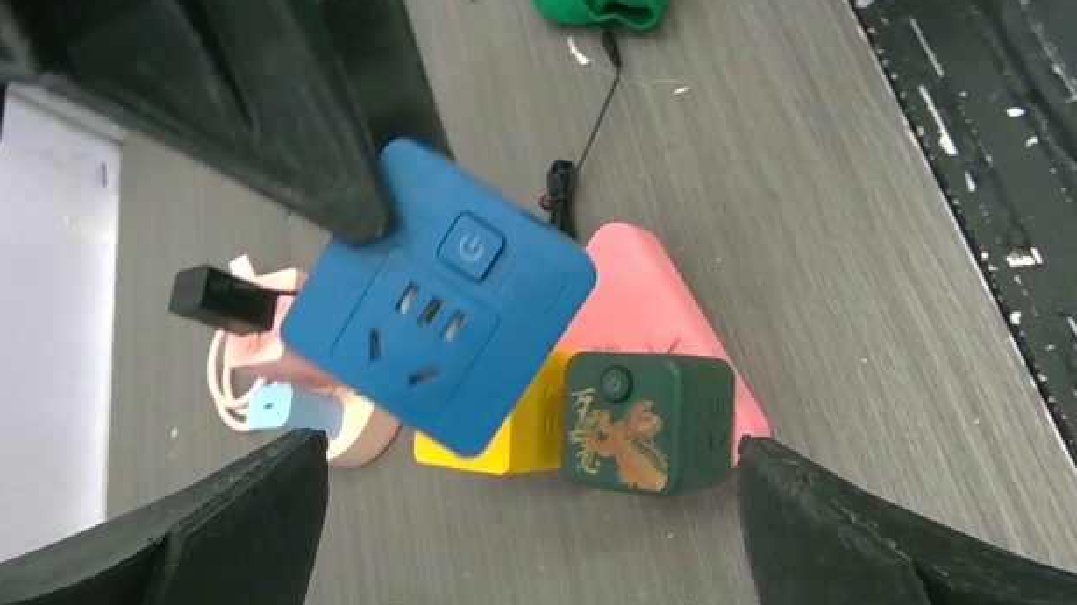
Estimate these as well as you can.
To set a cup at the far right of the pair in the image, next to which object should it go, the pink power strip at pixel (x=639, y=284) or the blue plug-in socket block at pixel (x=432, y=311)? The pink power strip.
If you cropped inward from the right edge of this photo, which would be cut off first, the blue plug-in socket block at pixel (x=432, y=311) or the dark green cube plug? The dark green cube plug.
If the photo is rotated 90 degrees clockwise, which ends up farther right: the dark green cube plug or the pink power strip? The pink power strip.
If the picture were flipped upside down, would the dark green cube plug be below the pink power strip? No.
